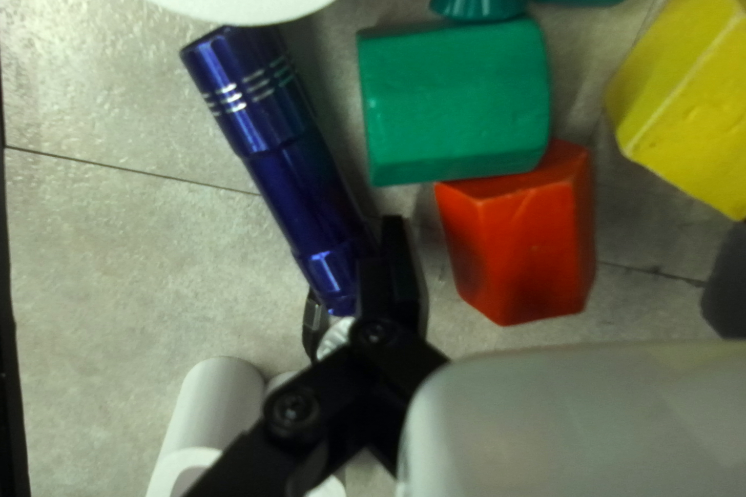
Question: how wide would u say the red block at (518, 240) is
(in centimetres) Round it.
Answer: 4 centimetres or so.

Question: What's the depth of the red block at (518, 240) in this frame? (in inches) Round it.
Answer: 5 inches or so.

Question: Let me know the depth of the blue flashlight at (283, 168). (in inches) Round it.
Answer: Approximately 6 inches.

